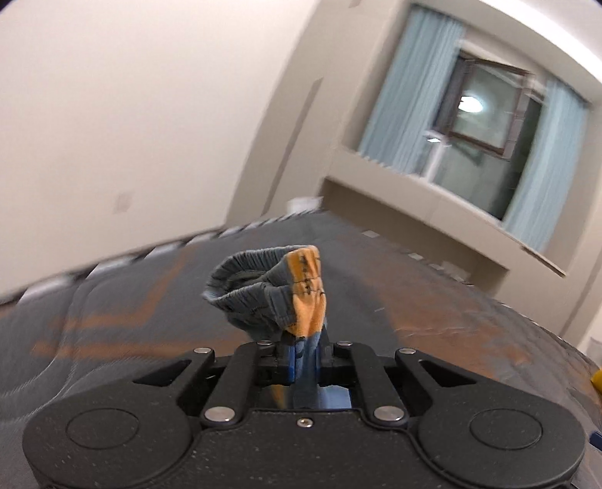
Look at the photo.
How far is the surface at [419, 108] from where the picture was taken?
1.92 m
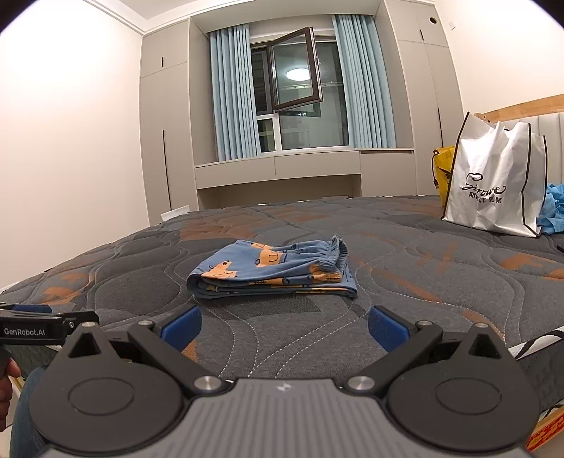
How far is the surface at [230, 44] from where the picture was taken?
2.17 m
